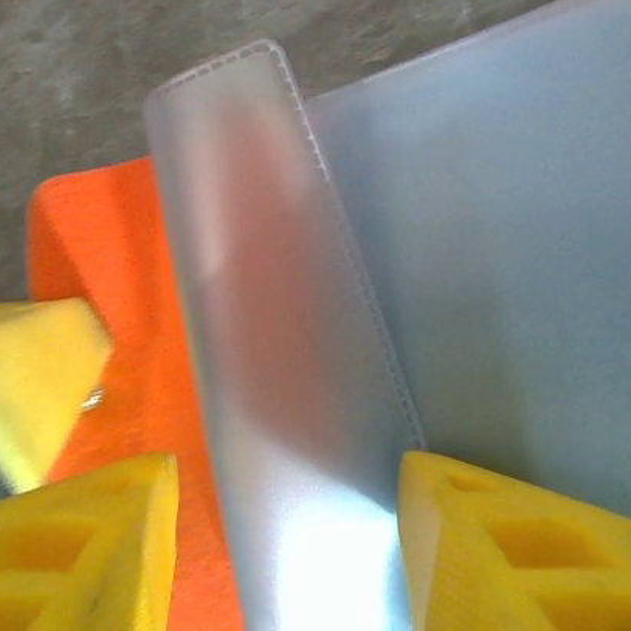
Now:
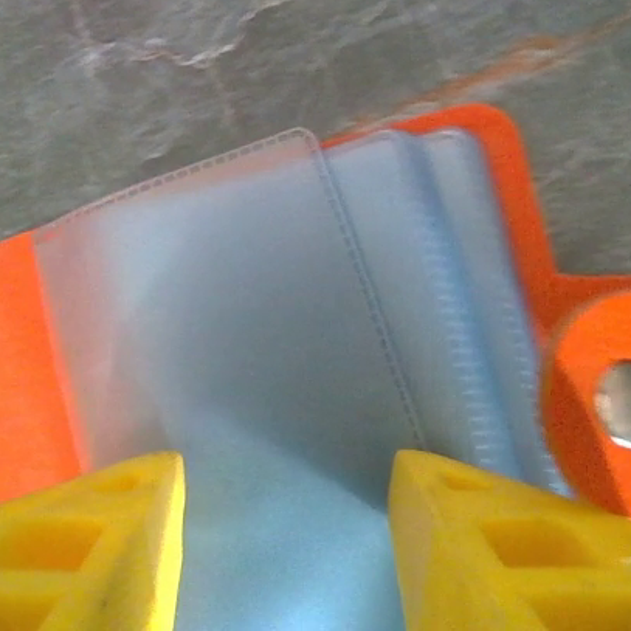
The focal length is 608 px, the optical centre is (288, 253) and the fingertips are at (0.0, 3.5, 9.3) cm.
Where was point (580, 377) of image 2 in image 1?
out of view
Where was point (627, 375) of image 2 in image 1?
out of view
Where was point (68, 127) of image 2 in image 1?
[284, 28]
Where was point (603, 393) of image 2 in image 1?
out of view
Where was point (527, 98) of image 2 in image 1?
out of view
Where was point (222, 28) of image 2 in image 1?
out of view
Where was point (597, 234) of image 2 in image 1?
out of view
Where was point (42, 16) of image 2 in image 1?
out of view
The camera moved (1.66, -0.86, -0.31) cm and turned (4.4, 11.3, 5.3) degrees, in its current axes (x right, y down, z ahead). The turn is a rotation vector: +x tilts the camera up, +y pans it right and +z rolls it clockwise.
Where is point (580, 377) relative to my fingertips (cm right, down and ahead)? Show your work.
In image 1: out of view, so can't triangulate
Depth by eye ≈ 8.5 cm
Right of the camera = (x - centre x) · depth / focal length = (580 - 288) · 8.5 / 608 = 4.1 cm
Down from the camera = (y - centre y) · depth / focal length = (377 - 253) · 8.5 / 608 = 1.7 cm
Offset = (right, down, depth) - fingertips = (4.1, 1.7, 8.5) - (0.0, 3.5, 9.3) = (4.1, -1.8, -0.8) cm
Is that point where the fingertips would close? no
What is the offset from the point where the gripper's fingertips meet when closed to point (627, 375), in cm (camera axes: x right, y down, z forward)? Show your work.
In image 1: out of view, so can't triangulate
Depth by eye ≈ 8.5 cm
Right of the camera = (x - centre x) · depth / focal length = (627 - 288) · 8.5 / 608 = 4.7 cm
Down from the camera = (y - centre y) · depth / focal length = (375 - 253) · 8.5 / 608 = 1.7 cm
Offset = (right, down, depth) - fingertips = (4.7, 1.7, 8.5) - (0.0, 3.5, 9.3) = (4.7, -1.8, -0.8) cm
Is that point where the fingertips would close? no
